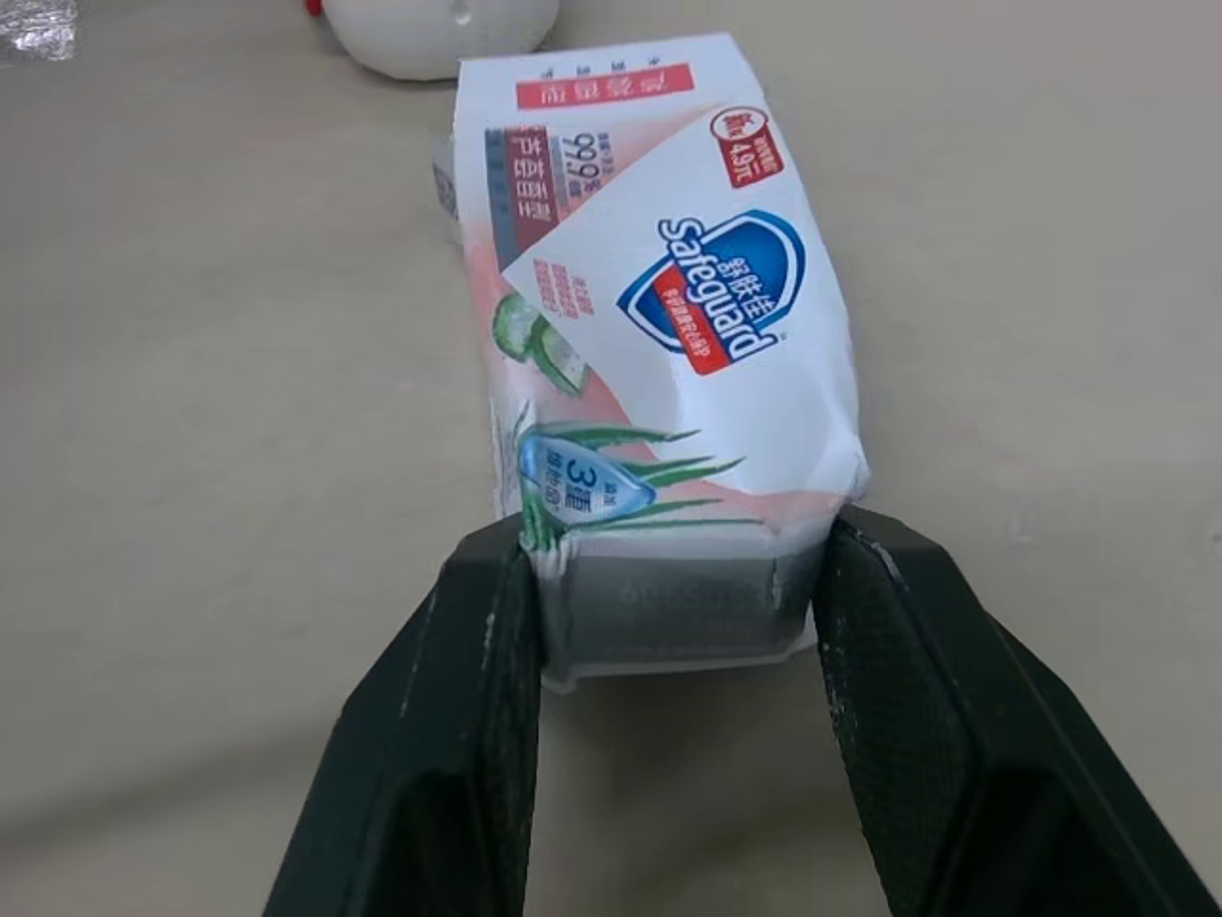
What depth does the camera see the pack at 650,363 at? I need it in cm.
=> Estimated at 9.7 cm.
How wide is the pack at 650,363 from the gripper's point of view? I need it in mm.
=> Around 48 mm across.
